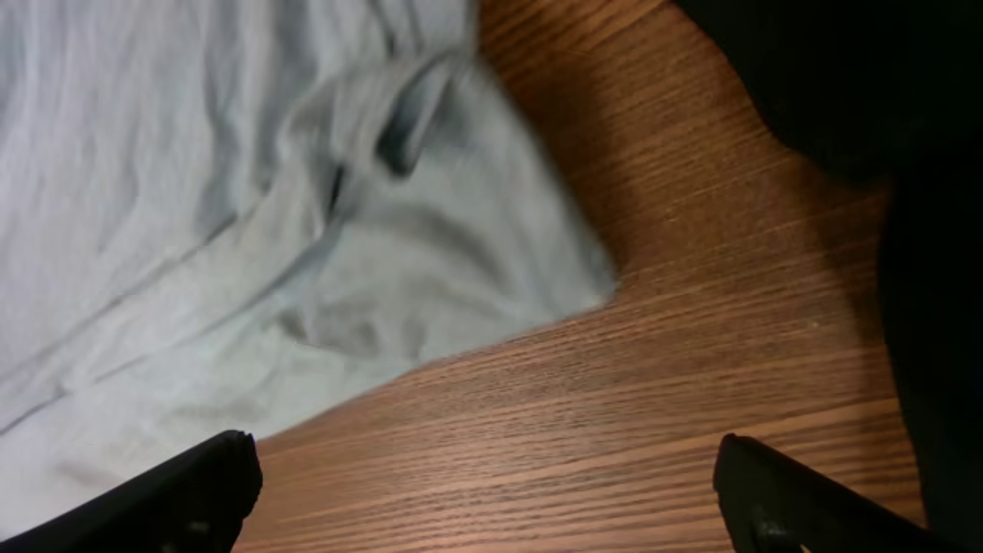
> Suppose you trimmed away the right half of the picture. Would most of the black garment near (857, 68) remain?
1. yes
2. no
2
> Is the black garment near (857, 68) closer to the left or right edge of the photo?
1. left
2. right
2
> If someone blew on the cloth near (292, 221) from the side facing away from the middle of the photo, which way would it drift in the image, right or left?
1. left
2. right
2
